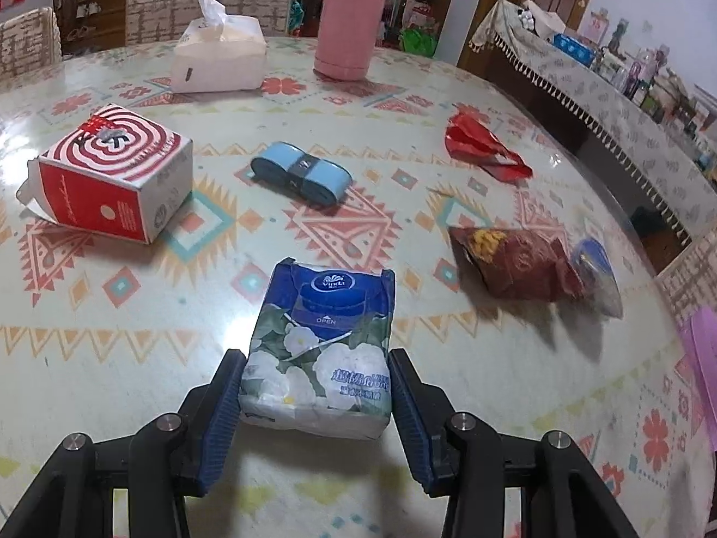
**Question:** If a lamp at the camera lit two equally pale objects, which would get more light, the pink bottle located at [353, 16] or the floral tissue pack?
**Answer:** the floral tissue pack

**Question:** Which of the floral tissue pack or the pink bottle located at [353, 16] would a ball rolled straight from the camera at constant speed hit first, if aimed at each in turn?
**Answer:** the floral tissue pack

